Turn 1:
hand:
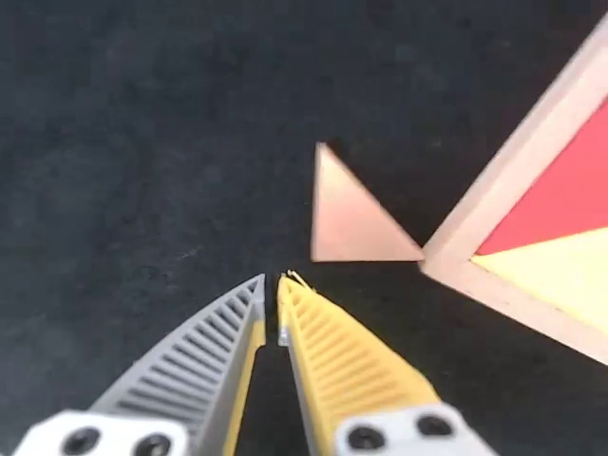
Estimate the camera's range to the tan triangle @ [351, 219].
Approximately 13.4 cm.
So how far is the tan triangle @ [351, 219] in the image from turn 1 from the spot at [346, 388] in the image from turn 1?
They're about 5.8 cm apart.
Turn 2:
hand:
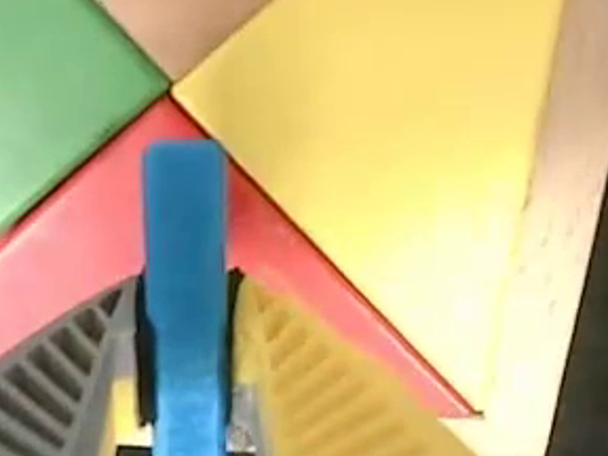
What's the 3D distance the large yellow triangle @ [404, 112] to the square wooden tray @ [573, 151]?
It comes to 2.4 cm.
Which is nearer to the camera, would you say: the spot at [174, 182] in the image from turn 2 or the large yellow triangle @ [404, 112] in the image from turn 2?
The spot at [174, 182] in the image from turn 2, it seems.
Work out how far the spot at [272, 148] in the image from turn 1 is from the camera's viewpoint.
Close to 12.6 cm.
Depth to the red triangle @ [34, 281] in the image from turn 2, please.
I'd say 14.6 cm.
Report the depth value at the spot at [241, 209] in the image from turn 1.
It's roughly 13.4 cm from the lens.
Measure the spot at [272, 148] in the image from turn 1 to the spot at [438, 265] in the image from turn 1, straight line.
Close to 6.4 cm.
